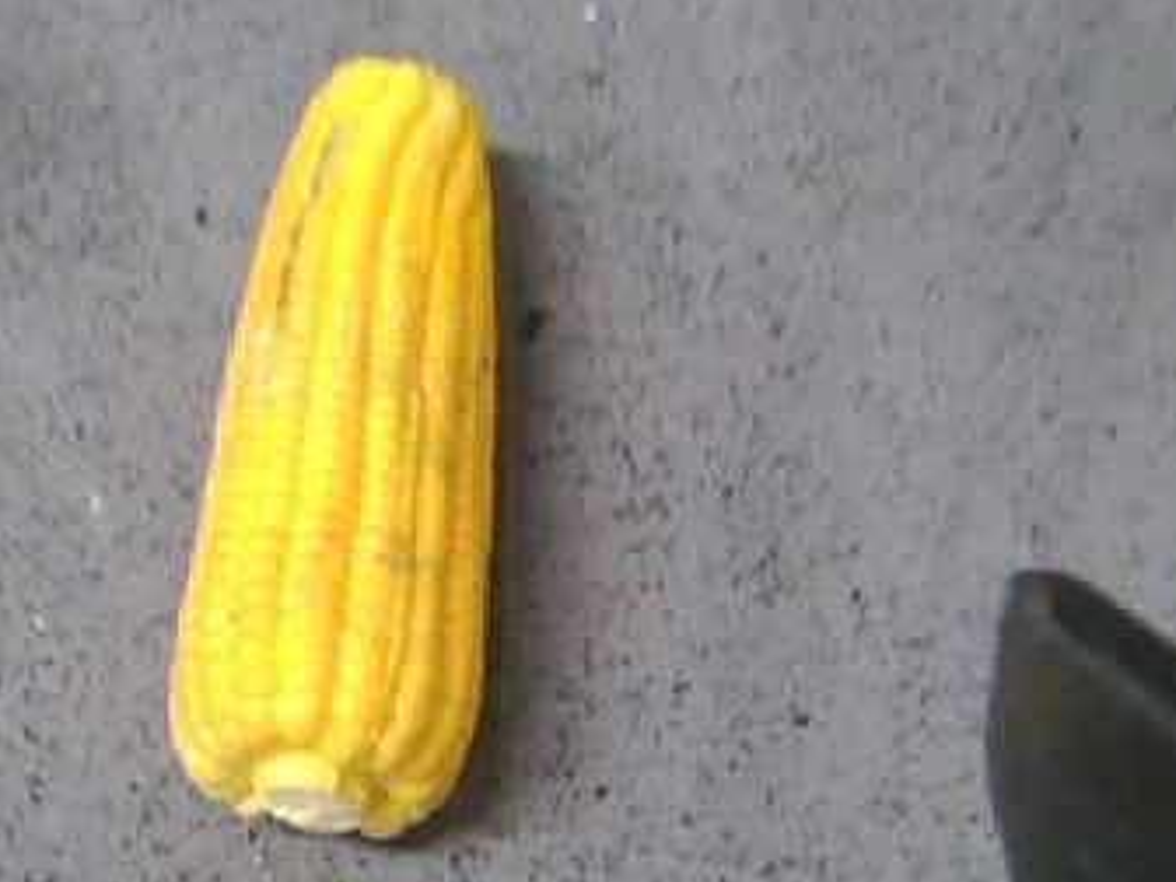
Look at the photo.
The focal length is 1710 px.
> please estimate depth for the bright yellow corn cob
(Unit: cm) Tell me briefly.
26.5 cm from the camera.
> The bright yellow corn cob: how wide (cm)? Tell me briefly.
About 4.8 cm, judging by the image.
